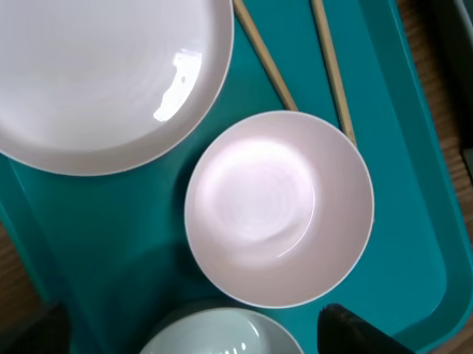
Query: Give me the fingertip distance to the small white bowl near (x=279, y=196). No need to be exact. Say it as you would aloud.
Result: one hundred seventy millimetres
